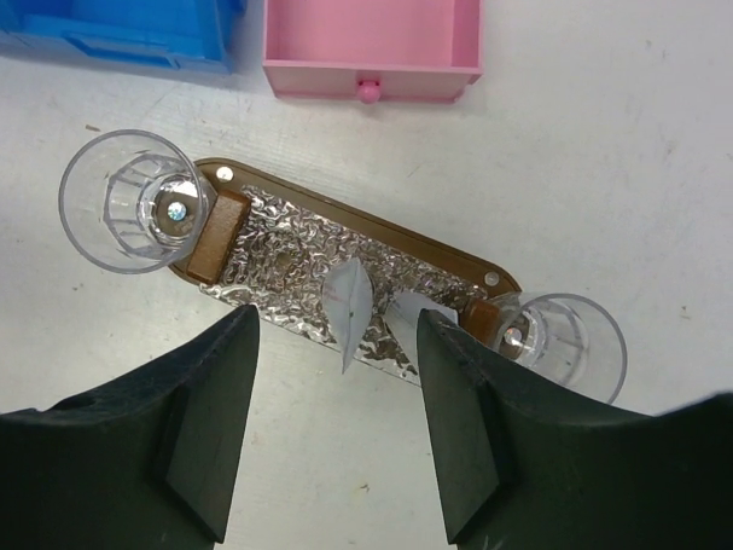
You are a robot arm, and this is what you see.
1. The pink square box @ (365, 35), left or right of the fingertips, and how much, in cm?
Right: 1.9 cm
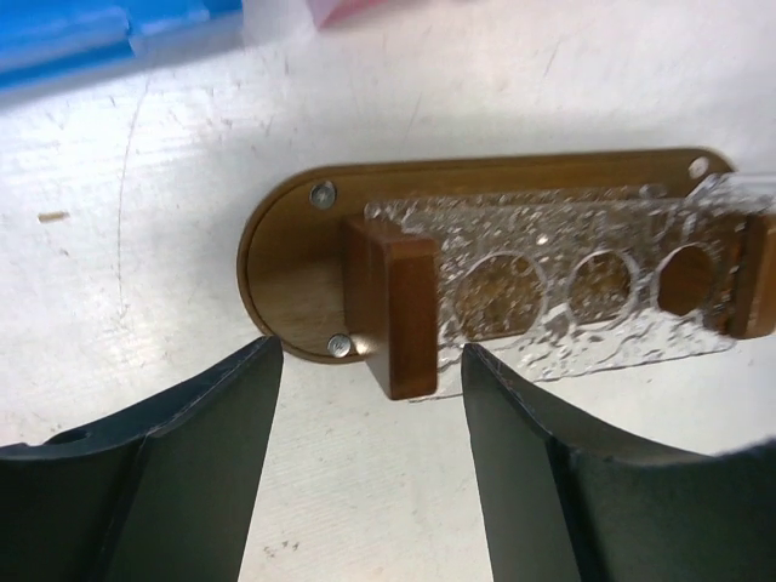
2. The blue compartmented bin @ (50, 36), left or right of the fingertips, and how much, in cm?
Left: 10.7 cm
